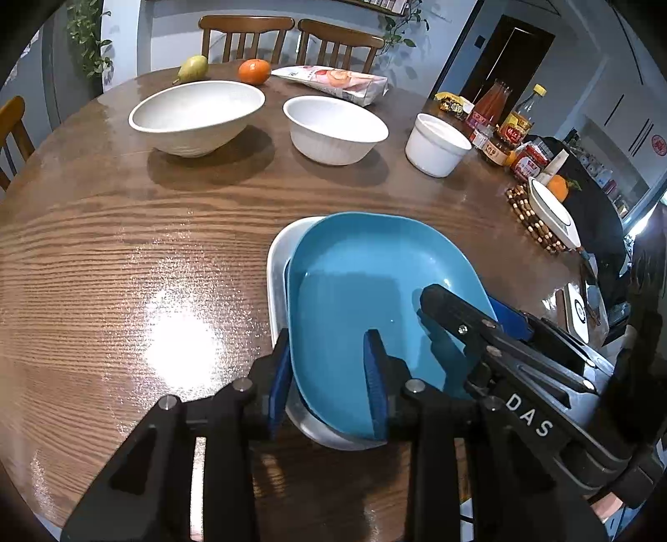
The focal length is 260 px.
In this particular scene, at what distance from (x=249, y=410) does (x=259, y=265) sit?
118 millimetres

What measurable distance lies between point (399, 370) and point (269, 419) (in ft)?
0.162

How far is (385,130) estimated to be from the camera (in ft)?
0.804

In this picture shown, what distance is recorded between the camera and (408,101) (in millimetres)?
528

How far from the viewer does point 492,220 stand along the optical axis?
307 mm

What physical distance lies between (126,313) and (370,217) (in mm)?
174

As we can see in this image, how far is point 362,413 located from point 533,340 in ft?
0.388

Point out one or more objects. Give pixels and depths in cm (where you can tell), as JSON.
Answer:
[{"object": "white plate", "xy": [277, 267], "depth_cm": 14.2}, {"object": "snack bag", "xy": [333, 81], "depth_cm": 36.0}, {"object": "pear", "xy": [192, 67]}, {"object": "straight cup", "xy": [436, 144], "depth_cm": 26.6}, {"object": "round wooden table", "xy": [104, 259]}, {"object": "blue dish", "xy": [375, 300], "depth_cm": 15.3}]

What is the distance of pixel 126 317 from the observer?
0.123m

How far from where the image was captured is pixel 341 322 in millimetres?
140

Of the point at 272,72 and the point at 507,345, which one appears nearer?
the point at 507,345

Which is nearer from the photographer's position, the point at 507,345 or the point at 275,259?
the point at 507,345

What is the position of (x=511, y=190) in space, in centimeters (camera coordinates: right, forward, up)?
(33.9, 38.8, 15.7)

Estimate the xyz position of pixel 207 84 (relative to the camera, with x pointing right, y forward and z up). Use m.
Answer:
(-0.150, 0.211, 0.222)

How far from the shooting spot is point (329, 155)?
23.4 centimetres

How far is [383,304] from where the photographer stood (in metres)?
0.154

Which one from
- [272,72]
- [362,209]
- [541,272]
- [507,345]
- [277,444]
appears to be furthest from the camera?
[272,72]

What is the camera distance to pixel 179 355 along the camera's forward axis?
0.407ft
